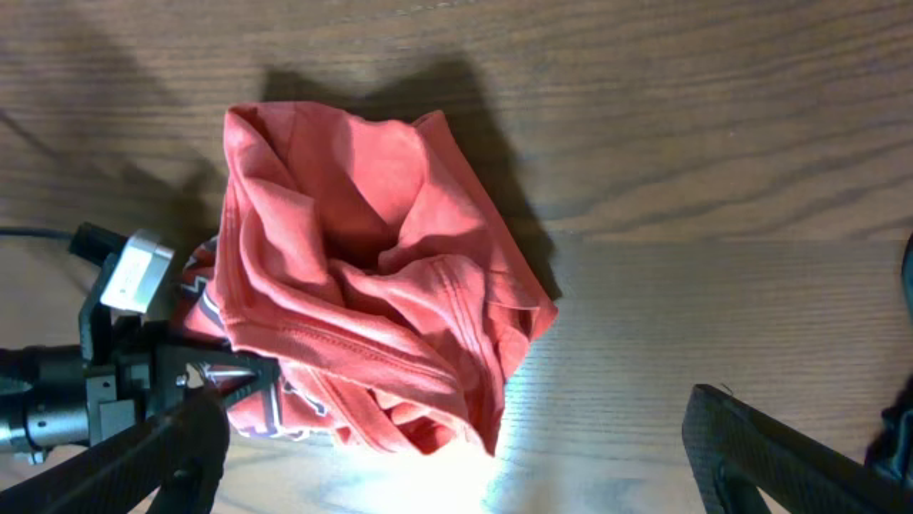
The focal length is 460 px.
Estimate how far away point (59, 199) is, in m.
0.323
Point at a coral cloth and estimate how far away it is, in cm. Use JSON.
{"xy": [360, 277], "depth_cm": 25.2}
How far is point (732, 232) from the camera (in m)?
0.266
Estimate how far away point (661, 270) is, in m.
0.279
